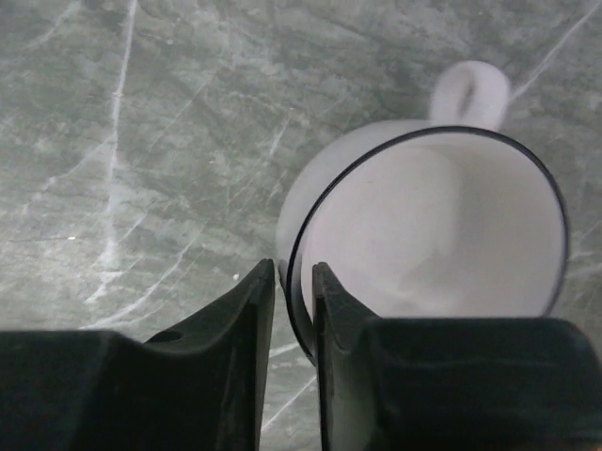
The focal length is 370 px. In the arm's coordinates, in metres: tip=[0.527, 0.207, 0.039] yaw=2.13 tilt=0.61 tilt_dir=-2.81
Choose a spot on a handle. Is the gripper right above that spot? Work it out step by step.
Handle: pixel (483, 112)
Where the gripper would land: (300, 264)
Error right in the picture ≈ 0.082 m
Error up in the picture ≈ 0.060 m
Picture right, in the arm's axes = (cos(yaw), sin(yaw)) = (cos(2.13), sin(2.13)) = (-0.531, 0.848)
Picture up, in the arm's axes = (-sin(yaw), cos(yaw)) = (-0.848, -0.531)
Move = error right · picture right + error up · picture up = 0.082 · (-0.531, 0.848) + 0.060 · (-0.848, -0.531) = (-0.094, 0.038) m
Target = tip + move = (0.527, 0.207) + (-0.094, 0.038) = (0.433, 0.245) m
Distance to move = √((-0.094)² + 0.038²) = 0.101 m
Lined up (within 0.02 m)? 0.101 ≥ 0.02, so no
